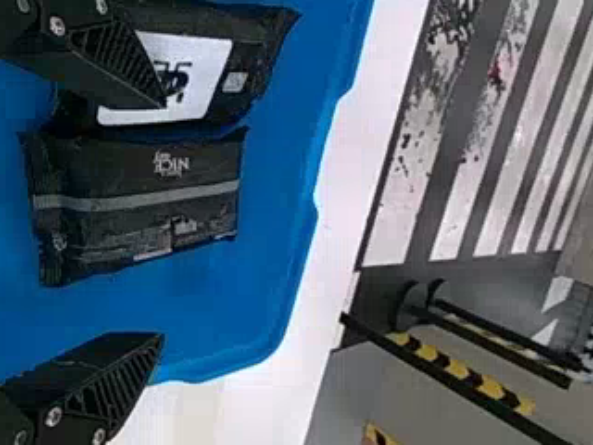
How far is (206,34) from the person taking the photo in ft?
0.680

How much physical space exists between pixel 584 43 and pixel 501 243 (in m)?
1.860

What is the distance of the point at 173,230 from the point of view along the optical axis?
0.826 feet

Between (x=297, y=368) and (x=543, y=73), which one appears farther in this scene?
(x=543, y=73)

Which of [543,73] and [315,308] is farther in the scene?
[543,73]

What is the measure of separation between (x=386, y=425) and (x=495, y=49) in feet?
7.538

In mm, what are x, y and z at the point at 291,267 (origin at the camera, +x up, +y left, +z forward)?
(-33, 3, 292)

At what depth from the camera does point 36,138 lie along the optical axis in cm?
19.8

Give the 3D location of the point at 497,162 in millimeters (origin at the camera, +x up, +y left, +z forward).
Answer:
(424, -1412, 2759)

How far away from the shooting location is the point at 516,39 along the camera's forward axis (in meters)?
2.370

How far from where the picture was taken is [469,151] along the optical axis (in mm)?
2389

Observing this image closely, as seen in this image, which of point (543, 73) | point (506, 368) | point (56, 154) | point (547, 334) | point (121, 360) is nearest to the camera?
point (121, 360)

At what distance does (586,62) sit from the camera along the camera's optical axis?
351.5 centimetres

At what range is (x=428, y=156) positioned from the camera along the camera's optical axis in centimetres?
207.2

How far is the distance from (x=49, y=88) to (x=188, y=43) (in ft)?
0.262

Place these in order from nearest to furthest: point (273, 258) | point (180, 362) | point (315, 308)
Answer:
point (180, 362)
point (273, 258)
point (315, 308)

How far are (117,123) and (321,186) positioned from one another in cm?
21.3

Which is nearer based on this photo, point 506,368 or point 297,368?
point 297,368

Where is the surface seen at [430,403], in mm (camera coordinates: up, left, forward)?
(-1021, -758, 2231)

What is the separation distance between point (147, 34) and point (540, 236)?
4.901 metres

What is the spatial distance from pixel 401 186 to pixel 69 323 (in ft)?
6.110

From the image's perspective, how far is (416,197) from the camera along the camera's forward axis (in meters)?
2.112

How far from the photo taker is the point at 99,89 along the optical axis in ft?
0.499
